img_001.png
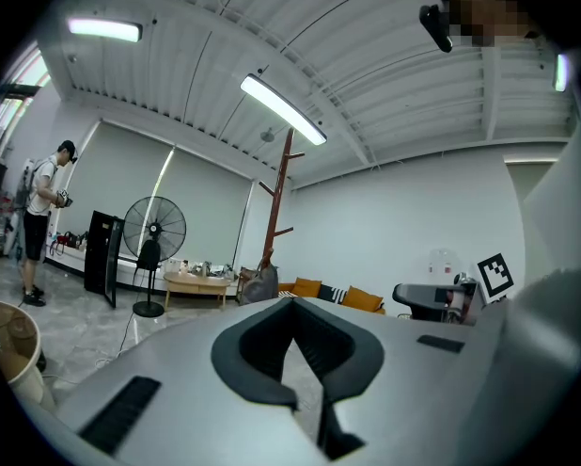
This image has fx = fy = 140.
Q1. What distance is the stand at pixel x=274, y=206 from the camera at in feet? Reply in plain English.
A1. The stand at pixel x=274, y=206 sits 1.9ft from the camera.

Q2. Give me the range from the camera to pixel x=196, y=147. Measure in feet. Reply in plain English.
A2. The z-distance from the camera to pixel x=196, y=147 is 6.8ft.

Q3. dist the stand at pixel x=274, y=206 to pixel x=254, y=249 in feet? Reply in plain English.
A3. Taking depth into account, the stand at pixel x=274, y=206 and pixel x=254, y=249 are 7.9ft apart.

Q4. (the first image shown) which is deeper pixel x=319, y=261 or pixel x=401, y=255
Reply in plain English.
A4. Between pixel x=401, y=255 and pixel x=319, y=261, the one that lies farther from the camera is pixel x=319, y=261.

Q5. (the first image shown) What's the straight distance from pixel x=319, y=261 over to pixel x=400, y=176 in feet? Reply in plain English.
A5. distance from pixel x=319, y=261 to pixel x=400, y=176 is roughly 6.4ft

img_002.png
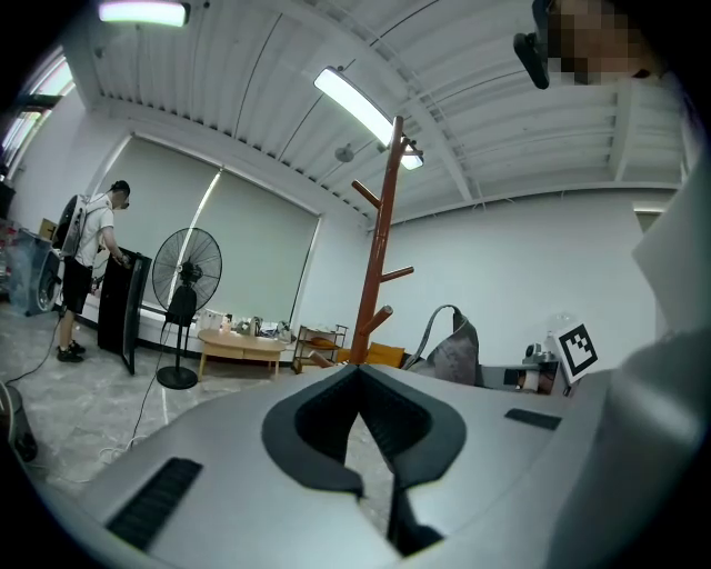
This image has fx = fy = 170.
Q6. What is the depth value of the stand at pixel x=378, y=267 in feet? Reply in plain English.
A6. The camera sees the stand at pixel x=378, y=267 at a depth of 1.1ft.

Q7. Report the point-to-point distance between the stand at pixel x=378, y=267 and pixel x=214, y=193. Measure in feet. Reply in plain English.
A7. The 3D distance between the stand at pixel x=378, y=267 and pixel x=214, y=193 comes to 8.9ft.

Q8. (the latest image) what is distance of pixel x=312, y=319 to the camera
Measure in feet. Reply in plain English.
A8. The distance between the lens and pixel x=312, y=319 is 8.5ft.

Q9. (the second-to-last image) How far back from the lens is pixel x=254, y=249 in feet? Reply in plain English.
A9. The scene depth at pixel x=254, y=249 is 9.4ft.

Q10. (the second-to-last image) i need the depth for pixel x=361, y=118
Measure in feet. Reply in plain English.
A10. The distance between the lens and pixel x=361, y=118 is 4.7ft.

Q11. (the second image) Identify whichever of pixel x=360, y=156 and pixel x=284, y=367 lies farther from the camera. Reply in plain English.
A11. Looking at pixel x=360, y=156 and pixel x=284, y=367, the one further back is pixel x=284, y=367.

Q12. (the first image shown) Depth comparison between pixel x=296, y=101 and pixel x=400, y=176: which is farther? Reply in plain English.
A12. Looking at pixel x=296, y=101 and pixel x=400, y=176, the one further back is pixel x=400, y=176.

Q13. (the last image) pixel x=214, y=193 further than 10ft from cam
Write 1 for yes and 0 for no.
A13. 0

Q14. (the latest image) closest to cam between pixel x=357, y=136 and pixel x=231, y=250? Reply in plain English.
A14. Checking pixel x=357, y=136 against pixel x=231, y=250, the one with less depth is pixel x=357, y=136.

